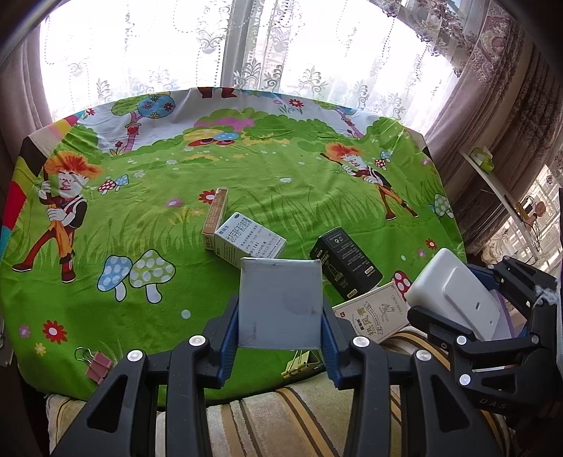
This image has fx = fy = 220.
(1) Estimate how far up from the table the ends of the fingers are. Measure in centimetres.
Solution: 9.4 cm
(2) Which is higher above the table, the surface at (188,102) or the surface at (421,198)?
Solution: the surface at (188,102)
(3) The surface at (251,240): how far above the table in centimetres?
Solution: 3.9 cm
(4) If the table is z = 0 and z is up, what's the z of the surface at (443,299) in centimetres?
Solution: 12.7 cm
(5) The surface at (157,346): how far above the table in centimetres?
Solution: 0.0 cm
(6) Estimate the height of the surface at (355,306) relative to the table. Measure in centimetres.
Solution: 4.9 cm
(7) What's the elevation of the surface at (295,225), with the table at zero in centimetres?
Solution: 0.0 cm
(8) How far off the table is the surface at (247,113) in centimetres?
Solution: 1.8 cm
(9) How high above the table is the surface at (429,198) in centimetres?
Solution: 2.1 cm
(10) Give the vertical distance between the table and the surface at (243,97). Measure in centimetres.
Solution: 4.7 cm
